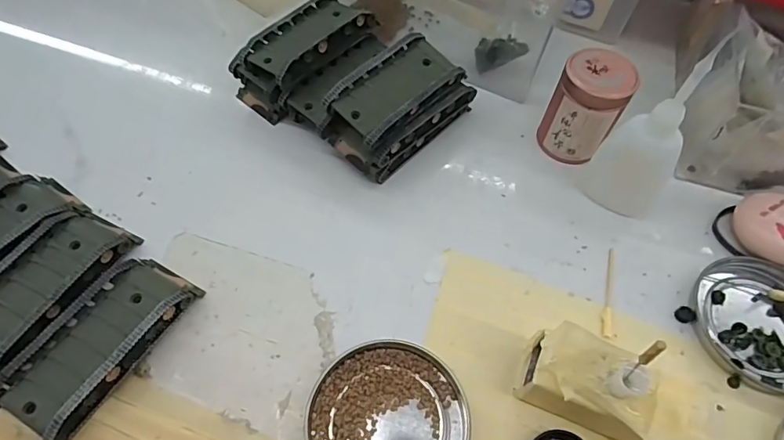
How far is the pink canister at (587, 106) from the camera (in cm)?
32.4
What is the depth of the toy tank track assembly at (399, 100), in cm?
32.9
